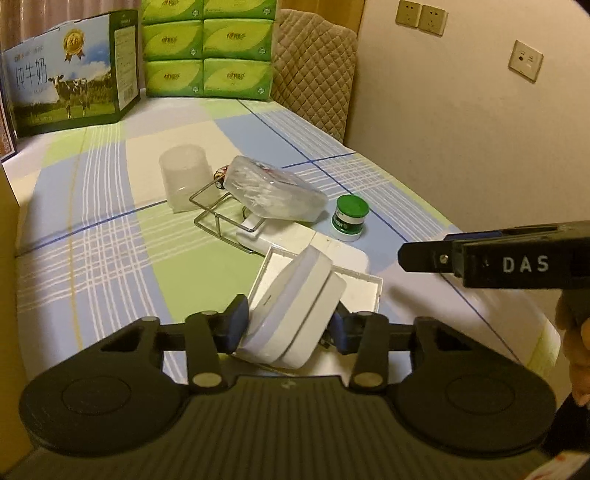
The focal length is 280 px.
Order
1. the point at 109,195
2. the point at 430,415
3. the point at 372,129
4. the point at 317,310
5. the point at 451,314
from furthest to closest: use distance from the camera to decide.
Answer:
the point at 372,129
the point at 109,195
the point at 451,314
the point at 317,310
the point at 430,415

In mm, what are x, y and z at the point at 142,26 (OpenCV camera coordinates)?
(-282, -401, 362)

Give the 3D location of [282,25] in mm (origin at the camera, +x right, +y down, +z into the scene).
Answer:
(-15, -538, 563)

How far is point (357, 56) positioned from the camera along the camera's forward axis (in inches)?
31.41

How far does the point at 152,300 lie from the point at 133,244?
0.208ft

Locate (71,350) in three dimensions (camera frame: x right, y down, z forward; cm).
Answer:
(-15.5, 8.3, 13.7)

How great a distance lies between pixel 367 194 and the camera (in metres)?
0.315

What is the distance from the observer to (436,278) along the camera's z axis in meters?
0.231

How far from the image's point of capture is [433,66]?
60.8 centimetres

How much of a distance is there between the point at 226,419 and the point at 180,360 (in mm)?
126

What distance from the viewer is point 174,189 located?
0.261 meters

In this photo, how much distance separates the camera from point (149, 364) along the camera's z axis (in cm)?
6.1

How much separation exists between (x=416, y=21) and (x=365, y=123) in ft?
1.384

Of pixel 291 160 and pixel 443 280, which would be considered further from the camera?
pixel 291 160

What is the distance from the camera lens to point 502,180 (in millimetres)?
567

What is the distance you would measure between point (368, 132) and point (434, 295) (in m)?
0.810

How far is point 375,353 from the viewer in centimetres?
7.3

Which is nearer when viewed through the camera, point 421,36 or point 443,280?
point 443,280

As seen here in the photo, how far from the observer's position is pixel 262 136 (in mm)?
389

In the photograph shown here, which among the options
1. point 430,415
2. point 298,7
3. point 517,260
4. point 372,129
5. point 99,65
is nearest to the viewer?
point 430,415

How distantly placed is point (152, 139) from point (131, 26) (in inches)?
9.94

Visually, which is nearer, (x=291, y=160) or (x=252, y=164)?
(x=252, y=164)

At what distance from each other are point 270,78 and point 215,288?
0.424 m
